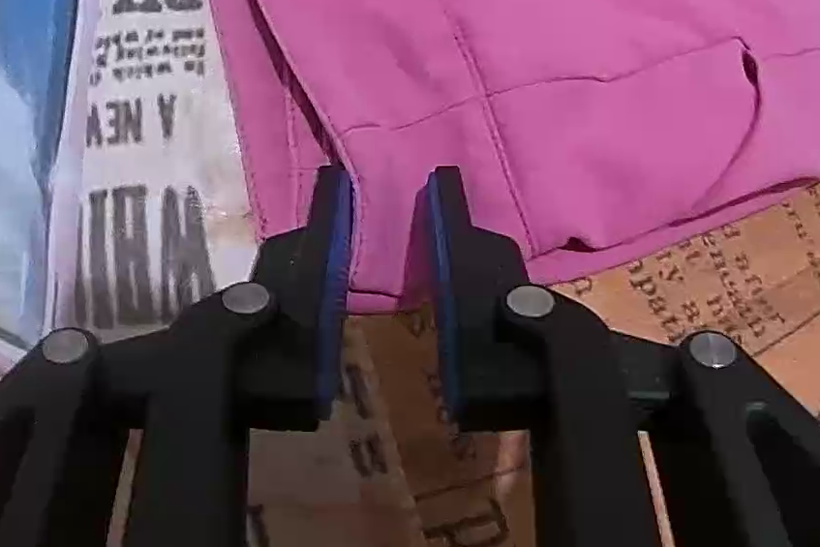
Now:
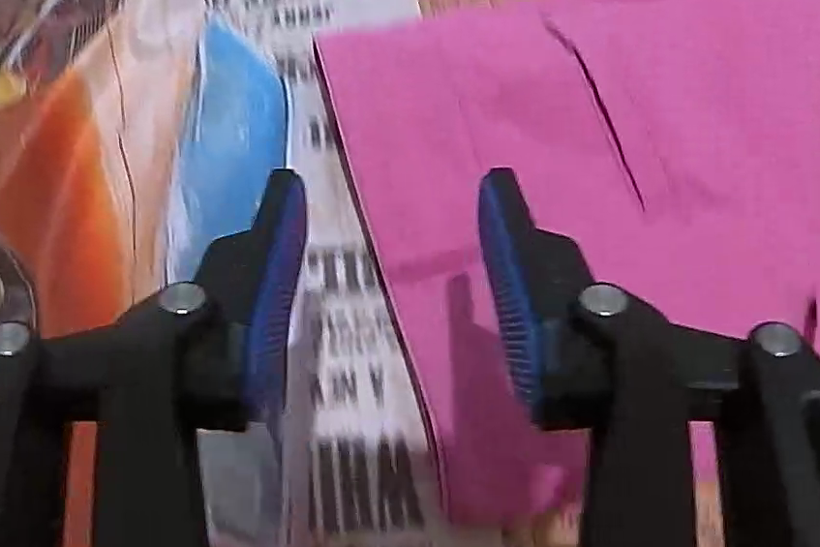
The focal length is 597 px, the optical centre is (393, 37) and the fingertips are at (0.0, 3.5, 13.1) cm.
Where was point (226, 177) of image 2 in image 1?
out of view
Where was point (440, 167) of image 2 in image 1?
out of view
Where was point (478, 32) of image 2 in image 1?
out of view
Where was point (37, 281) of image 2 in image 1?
out of view
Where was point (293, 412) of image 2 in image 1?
[65, 157]
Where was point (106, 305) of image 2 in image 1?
out of view
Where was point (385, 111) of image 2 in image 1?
out of view
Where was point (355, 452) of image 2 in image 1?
[134, 205]
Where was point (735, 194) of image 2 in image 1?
out of view
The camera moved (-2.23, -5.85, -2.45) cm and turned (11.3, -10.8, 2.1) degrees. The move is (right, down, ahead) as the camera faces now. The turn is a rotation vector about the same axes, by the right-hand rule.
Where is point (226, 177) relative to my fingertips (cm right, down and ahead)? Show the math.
Match in image 1: out of view, so can't triangulate
Depth by eye ≈ 22.1 cm
Right of the camera ≈ -6.5 cm
Down from the camera ≈ 5.5 cm
Offset = (right, down, depth) - fingertips = (-6.5, 5.5, 22.1) - (0.0, 3.5, 13.1) = (-6.5, 2.0, 9.0) cm
Would closing now pinch that exact spot? no
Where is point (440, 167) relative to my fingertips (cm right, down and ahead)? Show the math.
Match in image 1: out of view, so can't triangulate
Depth by eye ≈ 20.4 cm
Right of the camera = (x - centre x) * depth / focal length = (440 - 393) * 20.4 / 597 = 1.6 cm
Down from the camera = (y - centre y) * depth / focal length = (167 - 37) * 20.4 / 597 = 4.4 cm
Offset = (right, down, depth) - fingertips = (1.6, 4.4, 20.4) - (0.0, 3.5, 13.1) = (1.6, 0.9, 7.3) cm
Would closing now pinch that exact spot? no
